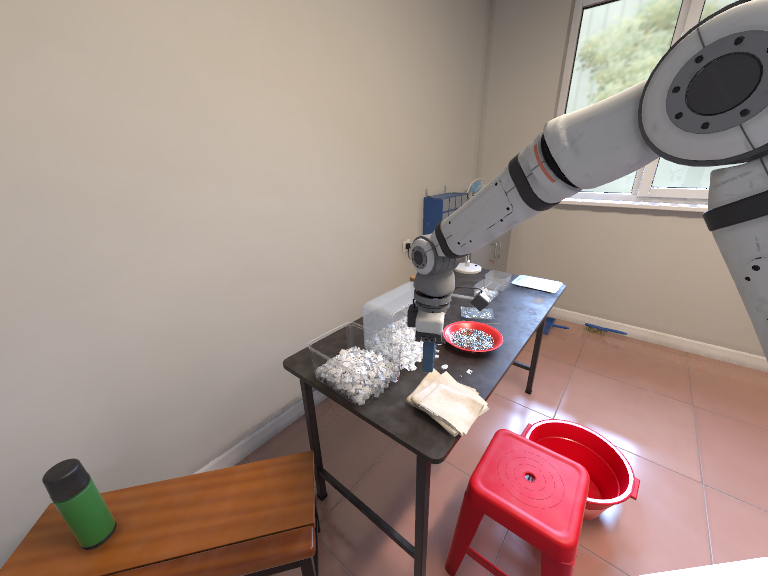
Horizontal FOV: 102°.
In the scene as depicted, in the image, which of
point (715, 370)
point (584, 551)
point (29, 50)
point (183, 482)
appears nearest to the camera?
point (29, 50)

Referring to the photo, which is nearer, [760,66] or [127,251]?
[760,66]

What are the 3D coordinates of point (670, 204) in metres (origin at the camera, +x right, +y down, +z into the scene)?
(1.950, -0.568, 2.118)

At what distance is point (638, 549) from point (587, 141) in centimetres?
159.6

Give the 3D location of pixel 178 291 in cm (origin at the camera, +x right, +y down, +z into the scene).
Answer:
(-76.9, 1.3, 116.4)

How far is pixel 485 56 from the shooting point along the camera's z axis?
252.3cm

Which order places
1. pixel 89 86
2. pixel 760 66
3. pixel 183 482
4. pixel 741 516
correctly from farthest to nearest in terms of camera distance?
pixel 741 516
pixel 183 482
pixel 89 86
pixel 760 66

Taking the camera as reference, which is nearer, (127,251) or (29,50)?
(29,50)

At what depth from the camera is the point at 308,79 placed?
1.38m

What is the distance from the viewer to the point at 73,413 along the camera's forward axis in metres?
1.01

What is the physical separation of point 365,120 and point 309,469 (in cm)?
165.5

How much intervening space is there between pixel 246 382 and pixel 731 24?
1670 millimetres

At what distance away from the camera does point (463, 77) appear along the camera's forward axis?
234.1cm

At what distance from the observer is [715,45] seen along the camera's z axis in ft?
0.65

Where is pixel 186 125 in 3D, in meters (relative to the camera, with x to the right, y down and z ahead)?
(-0.677, -0.557, 1.067)

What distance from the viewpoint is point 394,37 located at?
171.4 cm

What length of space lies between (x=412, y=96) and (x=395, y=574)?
2367 mm

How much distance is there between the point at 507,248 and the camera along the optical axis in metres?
2.73

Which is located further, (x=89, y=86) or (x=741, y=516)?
(x=741, y=516)

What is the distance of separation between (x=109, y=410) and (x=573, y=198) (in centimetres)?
309.8

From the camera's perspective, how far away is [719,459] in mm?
1483

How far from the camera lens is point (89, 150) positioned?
2.954 ft

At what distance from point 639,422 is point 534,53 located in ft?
8.45
